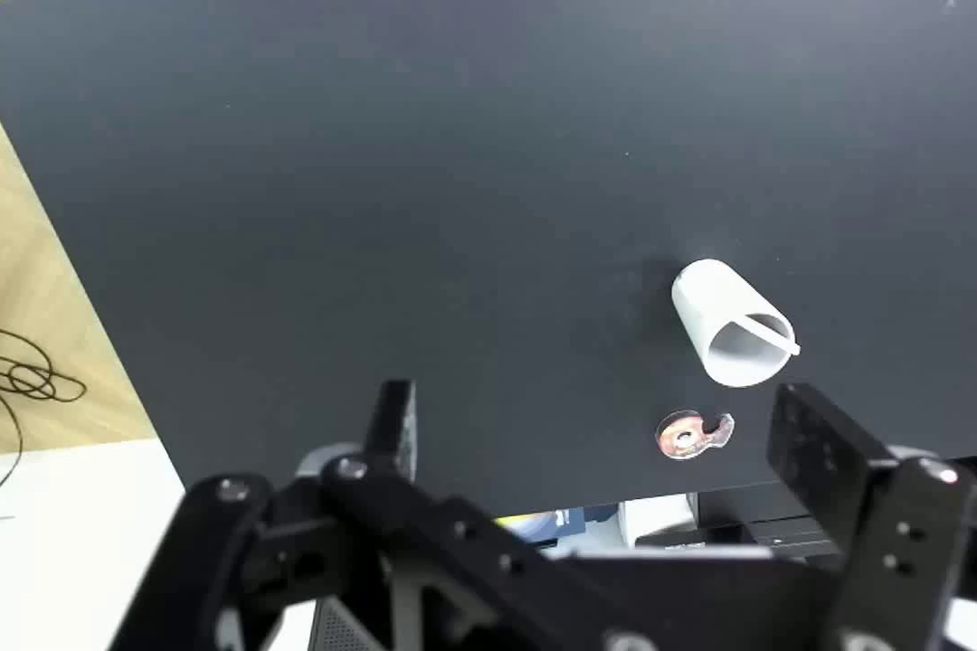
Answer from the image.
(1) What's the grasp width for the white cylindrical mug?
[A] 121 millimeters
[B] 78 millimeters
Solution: B
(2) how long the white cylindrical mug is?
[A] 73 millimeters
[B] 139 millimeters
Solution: B
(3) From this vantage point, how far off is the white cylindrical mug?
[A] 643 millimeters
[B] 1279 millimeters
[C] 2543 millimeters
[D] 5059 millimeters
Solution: A
